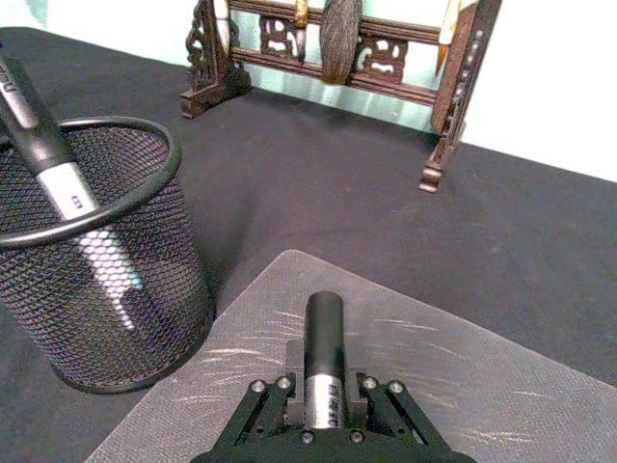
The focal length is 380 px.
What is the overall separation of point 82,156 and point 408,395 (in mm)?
177

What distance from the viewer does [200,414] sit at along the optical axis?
16.7 centimetres

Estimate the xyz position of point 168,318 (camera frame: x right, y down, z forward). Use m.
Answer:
(-0.061, 0.038, 0.167)

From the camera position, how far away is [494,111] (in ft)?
1.112

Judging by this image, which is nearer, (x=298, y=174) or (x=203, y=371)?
(x=203, y=371)

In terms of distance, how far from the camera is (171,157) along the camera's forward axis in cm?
14.2

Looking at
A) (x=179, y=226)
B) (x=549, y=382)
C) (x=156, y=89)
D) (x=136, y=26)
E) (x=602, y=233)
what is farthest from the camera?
(x=136, y=26)

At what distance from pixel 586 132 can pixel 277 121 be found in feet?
0.906

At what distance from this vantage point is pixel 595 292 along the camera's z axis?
22.5 centimetres

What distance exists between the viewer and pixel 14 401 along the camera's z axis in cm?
16.9

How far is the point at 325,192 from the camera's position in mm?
298

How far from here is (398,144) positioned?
0.360 metres

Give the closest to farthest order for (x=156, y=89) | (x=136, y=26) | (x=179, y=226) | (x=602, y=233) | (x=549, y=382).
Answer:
(x=179, y=226) → (x=549, y=382) → (x=602, y=233) → (x=156, y=89) → (x=136, y=26)

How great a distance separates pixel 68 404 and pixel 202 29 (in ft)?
1.114

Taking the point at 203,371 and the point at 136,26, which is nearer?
the point at 203,371

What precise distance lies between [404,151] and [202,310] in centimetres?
24.0

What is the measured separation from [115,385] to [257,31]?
38.7cm

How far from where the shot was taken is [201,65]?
0.382 metres

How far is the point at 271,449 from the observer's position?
101mm

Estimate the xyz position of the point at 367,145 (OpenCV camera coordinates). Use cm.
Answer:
(5.8, -8.1, 35.7)

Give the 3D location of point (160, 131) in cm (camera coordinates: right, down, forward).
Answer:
(-6.3, -4.3, 16.3)

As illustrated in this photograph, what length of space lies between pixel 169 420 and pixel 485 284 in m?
0.187

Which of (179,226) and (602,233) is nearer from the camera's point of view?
(179,226)
